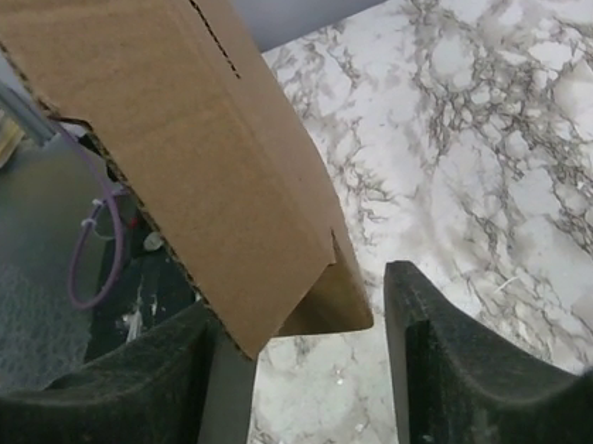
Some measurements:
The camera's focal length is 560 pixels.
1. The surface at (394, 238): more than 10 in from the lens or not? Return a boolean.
true
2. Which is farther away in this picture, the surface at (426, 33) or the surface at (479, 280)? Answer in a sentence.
It's the surface at (426, 33).
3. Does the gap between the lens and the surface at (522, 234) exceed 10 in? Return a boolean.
true
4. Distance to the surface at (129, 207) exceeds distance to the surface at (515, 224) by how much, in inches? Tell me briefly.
10.1 in, approximately.
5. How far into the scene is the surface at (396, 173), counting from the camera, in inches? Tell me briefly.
Around 23.4 in.
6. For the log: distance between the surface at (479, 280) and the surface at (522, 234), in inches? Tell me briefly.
Just about 2.4 in.
